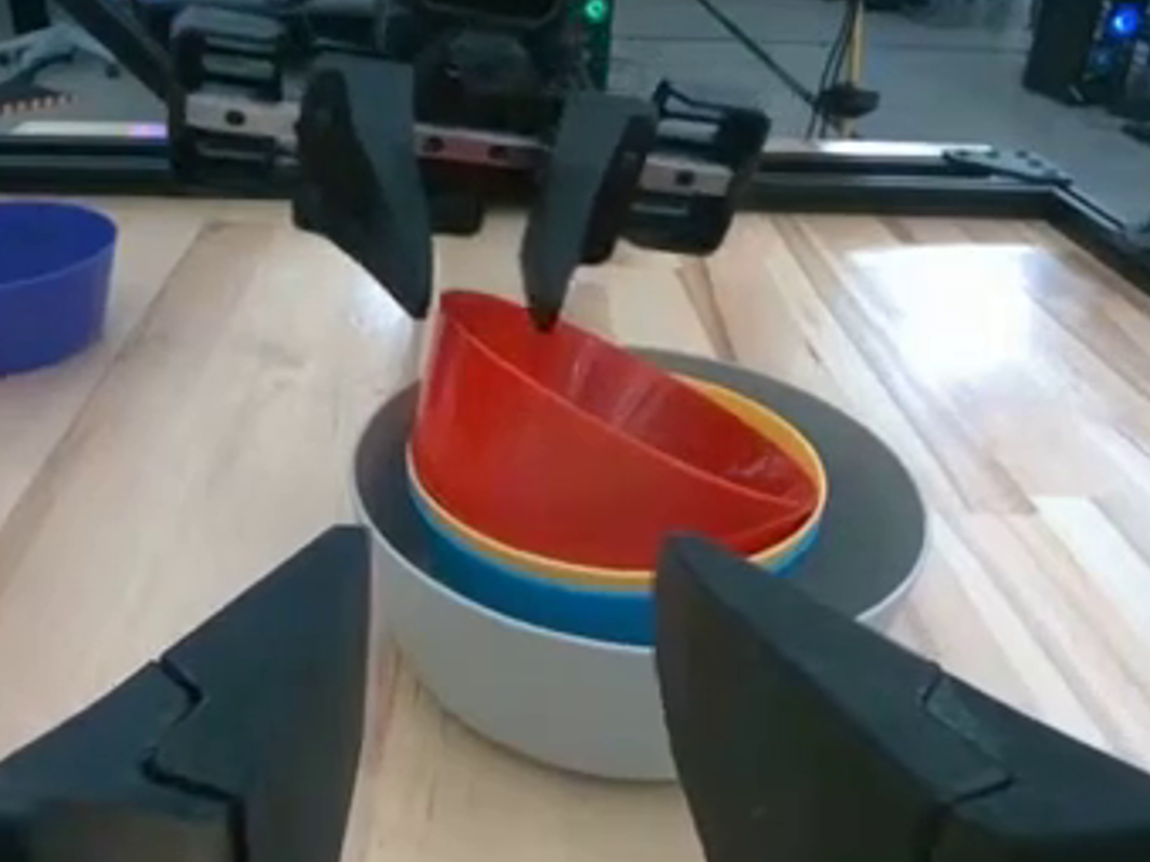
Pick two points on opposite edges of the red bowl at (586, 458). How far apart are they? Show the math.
Actual span ≈ 8.9 cm
Edge pixels: (426, 383), (773, 543)
Span in the image = √((773 − 426)² + (543 − 383)²) = 382 px
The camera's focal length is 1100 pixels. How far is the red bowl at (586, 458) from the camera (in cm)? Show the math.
Depth = focal length × actual span / span in the image = 1100 × 8.9 / 382 = 25.6 cm
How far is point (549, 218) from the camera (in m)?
0.300
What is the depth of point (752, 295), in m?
0.563
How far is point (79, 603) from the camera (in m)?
0.340
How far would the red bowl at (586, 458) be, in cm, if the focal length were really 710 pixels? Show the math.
Depth = focal length × actual span / span in the image = 710 × 8.9 / 382 = 16.5 cm
